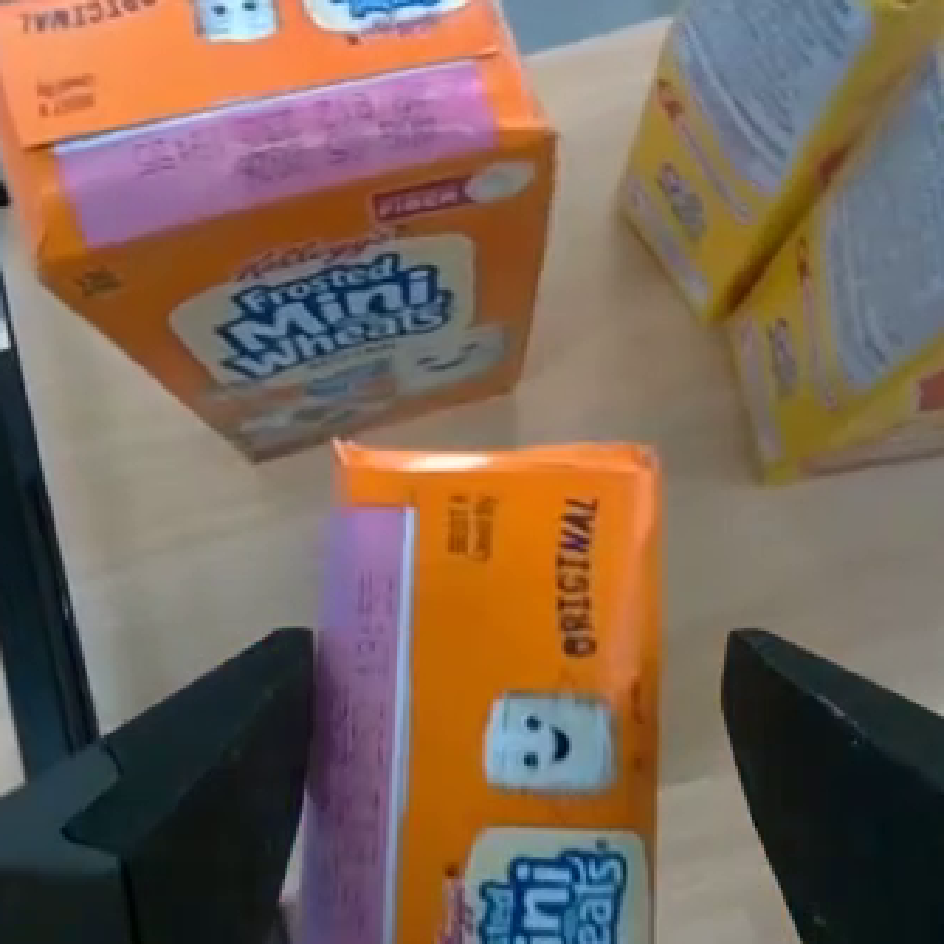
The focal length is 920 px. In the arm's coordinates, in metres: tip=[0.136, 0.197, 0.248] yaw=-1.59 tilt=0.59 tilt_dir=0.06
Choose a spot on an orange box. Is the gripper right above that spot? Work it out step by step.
Orange box: pixel (494, 762)
Spot straight below the gripper: (532, 674)
Offset right in the picture ≈ -0.004 m
Offset up in the picture ≈ -0.009 m
Picture right, in the arm's axes = (cos(yaw), sin(yaw)) = (cos(-1.59), sin(-1.59)) = (-0.019, -1.000)
Picture up, in the arm's axes = (-sin(yaw), cos(yaw)) = (1.000, -0.019)
Move = offset right × picture right + offset up × picture up = -0.004 × (-0.019, -1.000) + (-0.009) × (1.000, -0.019) = (-0.009, 0.004) m
Goal = tip + move = (0.136, 0.197) + (-0.009, 0.004) = (0.127, 0.201) m
Distance to move = √((-0.009)² + 0.004²) = 0.010 m
Lined up (within 0.02 m)? 0.010 < 0.02, so yes
